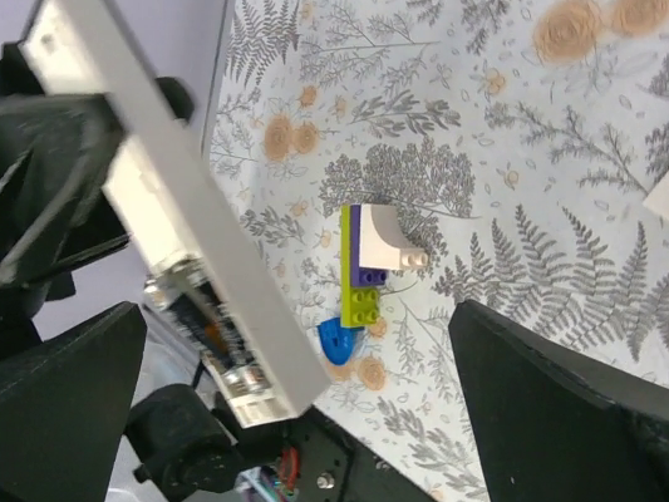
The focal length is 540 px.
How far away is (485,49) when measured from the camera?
0.378m

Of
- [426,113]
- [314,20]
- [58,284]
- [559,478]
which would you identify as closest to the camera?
[559,478]

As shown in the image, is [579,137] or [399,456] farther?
[399,456]

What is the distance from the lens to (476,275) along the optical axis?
0.385 m

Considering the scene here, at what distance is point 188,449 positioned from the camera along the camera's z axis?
1.367 ft

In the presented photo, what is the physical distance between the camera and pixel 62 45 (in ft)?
0.521

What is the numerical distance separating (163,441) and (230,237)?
31.0 cm

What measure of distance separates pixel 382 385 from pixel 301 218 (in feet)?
0.557

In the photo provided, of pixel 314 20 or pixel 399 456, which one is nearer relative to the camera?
pixel 399 456

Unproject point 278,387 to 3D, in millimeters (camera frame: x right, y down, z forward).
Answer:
(-17, 41, 164)

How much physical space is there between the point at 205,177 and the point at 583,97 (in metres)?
0.260

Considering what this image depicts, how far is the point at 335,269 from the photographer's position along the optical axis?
1.575 ft

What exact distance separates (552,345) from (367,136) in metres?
0.363

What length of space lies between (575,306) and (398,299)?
0.135 metres

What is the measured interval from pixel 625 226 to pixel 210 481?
14.00 inches

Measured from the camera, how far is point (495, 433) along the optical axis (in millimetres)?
119

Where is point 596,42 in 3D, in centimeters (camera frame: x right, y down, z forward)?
(15.4, -12.3, 32.8)

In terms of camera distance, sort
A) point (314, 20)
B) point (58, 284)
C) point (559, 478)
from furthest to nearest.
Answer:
point (314, 20) → point (58, 284) → point (559, 478)

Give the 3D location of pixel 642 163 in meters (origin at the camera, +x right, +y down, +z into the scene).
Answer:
(0.171, -0.049, 0.313)

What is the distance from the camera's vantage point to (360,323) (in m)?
0.435

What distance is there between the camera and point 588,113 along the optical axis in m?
0.332

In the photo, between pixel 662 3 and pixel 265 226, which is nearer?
pixel 662 3

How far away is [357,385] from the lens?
0.464 metres
